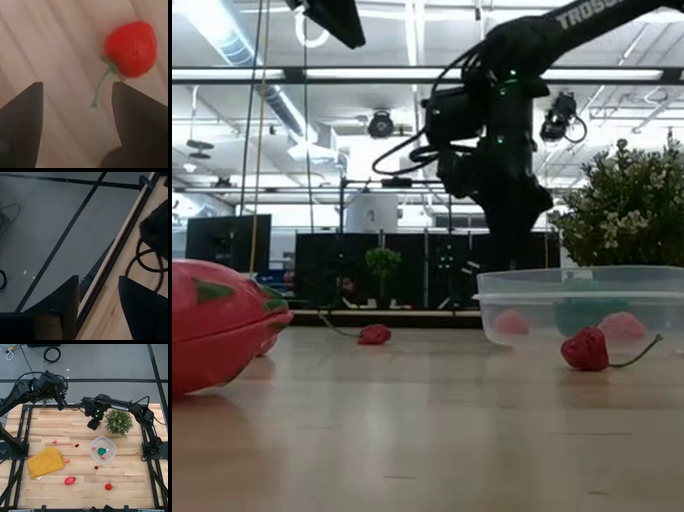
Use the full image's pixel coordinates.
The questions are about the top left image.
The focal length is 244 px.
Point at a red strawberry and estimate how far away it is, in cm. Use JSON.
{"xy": [131, 50], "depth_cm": 16.7}
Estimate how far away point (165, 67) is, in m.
0.200
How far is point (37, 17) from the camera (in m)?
0.189
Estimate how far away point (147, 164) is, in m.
0.076
